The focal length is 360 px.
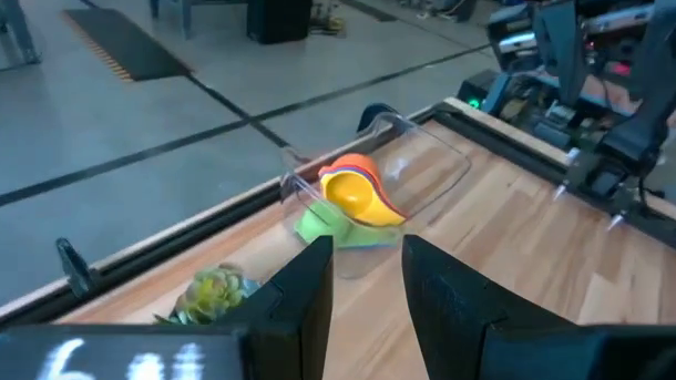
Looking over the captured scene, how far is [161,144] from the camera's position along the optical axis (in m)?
2.006

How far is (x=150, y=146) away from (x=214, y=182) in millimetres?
463

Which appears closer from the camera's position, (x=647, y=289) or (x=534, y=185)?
(x=647, y=289)

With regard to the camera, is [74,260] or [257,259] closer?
[74,260]

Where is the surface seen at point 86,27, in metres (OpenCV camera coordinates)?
(-2.115, -1.374, 3.003)

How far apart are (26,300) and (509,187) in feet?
2.400

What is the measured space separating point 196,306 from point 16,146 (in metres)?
2.113

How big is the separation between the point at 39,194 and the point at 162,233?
1.579 meters

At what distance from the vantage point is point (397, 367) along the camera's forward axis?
376mm

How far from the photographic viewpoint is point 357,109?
2836mm

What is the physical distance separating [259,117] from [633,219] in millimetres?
2148

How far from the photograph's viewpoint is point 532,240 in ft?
1.904

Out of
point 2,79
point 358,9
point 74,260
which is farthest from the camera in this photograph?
point 358,9

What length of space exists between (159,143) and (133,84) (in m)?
0.744

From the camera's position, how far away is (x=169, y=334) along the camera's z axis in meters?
0.035

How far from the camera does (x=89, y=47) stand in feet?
8.971

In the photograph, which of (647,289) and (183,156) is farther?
(183,156)

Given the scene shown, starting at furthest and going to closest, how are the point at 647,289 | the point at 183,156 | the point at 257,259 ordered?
the point at 183,156, the point at 647,289, the point at 257,259

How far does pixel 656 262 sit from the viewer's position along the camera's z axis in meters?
0.600

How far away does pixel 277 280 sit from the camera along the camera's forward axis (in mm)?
74

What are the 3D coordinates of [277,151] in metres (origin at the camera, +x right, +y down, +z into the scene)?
(-0.365, -0.235, 2.182)

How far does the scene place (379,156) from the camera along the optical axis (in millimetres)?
687

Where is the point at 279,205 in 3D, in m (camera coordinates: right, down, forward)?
(-0.085, 0.023, 0.528)
